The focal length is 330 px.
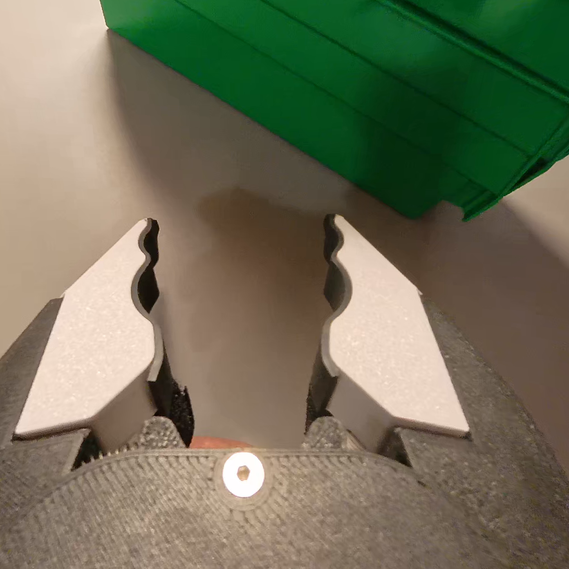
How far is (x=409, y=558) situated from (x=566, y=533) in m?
0.026

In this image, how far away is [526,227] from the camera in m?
0.263

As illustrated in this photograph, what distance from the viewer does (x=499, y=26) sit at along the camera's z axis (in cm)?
12.7

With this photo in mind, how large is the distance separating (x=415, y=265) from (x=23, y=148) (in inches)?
9.58

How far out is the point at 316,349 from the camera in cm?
17.7

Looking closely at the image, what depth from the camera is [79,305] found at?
0.266ft

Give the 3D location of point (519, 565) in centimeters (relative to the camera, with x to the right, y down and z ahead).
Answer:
(3.0, 3.7, 5.2)

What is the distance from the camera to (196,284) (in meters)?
0.168

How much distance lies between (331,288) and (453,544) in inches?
2.69

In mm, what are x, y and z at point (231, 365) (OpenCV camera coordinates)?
(-27, 38, 160)

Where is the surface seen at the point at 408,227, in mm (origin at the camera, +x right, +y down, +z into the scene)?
(80, -40, 229)

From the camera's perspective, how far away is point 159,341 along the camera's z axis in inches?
2.97

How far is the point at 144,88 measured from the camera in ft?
0.670

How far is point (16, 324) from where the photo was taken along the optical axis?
0.440 ft

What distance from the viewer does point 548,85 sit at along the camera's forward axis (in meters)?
0.136

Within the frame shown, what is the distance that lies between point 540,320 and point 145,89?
0.298 m

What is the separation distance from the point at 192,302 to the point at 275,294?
0.045 metres

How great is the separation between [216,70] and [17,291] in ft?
0.577
